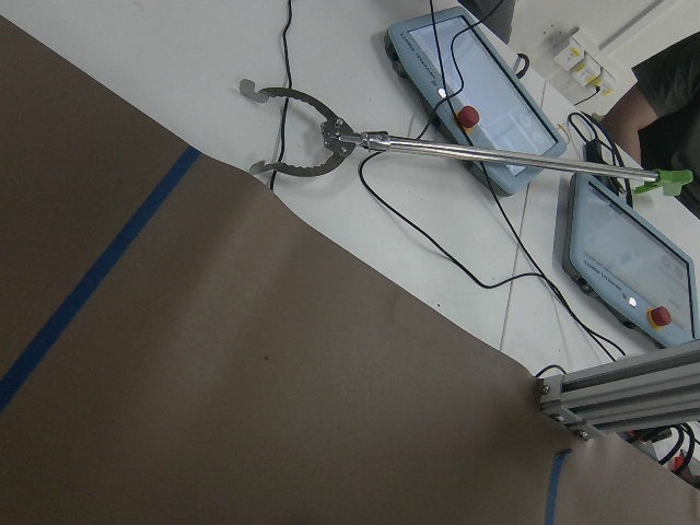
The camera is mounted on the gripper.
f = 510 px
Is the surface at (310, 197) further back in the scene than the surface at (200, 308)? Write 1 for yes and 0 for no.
1
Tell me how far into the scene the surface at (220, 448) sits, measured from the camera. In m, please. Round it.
0.31 meters
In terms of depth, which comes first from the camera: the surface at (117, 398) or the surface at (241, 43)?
the surface at (117, 398)
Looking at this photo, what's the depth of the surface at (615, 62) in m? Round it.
2.07 meters
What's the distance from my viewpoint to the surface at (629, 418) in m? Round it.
0.43 meters
